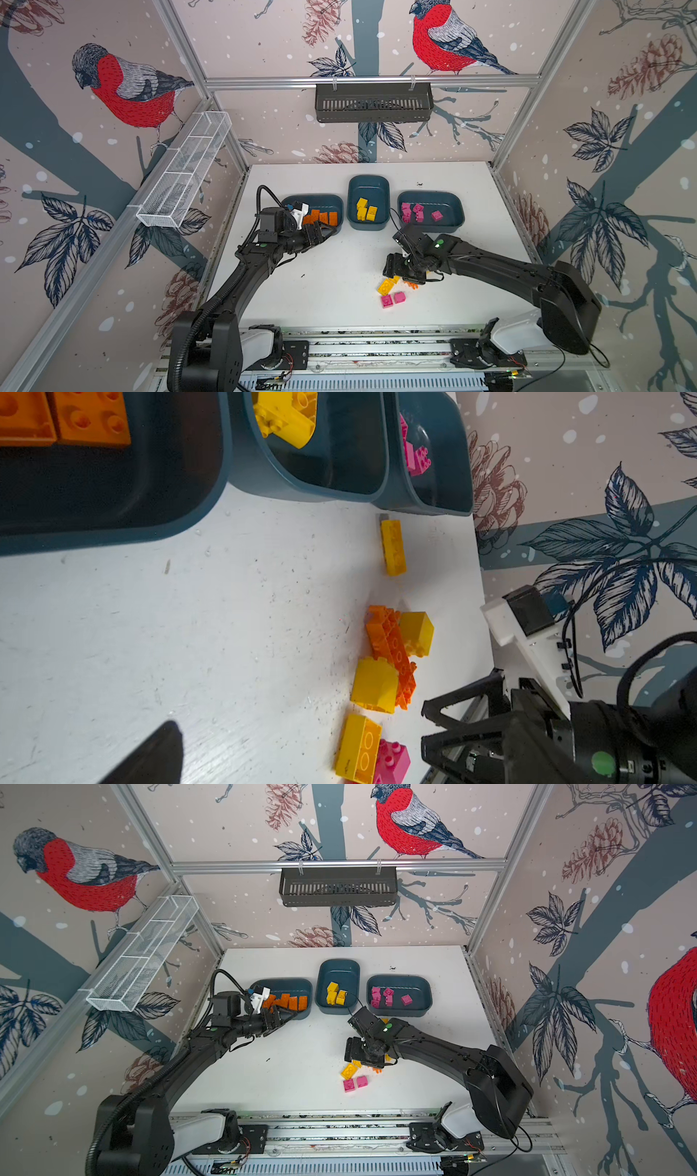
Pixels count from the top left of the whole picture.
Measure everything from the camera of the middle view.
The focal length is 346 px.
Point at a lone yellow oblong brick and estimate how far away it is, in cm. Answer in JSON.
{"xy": [392, 547], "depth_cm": 42.0}
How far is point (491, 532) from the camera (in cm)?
79.1
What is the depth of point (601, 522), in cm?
66.2
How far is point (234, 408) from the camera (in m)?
0.20
